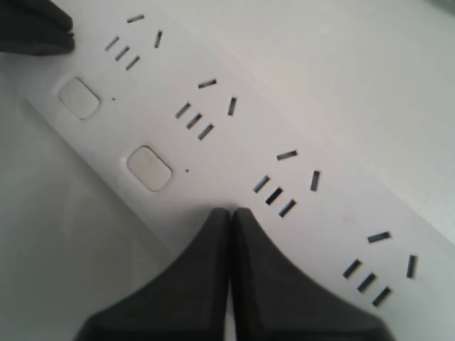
the power strip lateral position vs fingertips	left: 23 mm
fingertip plane to the switch at column 149, row 168	21 mm
remaining fingertip advance to the power strip	33 mm
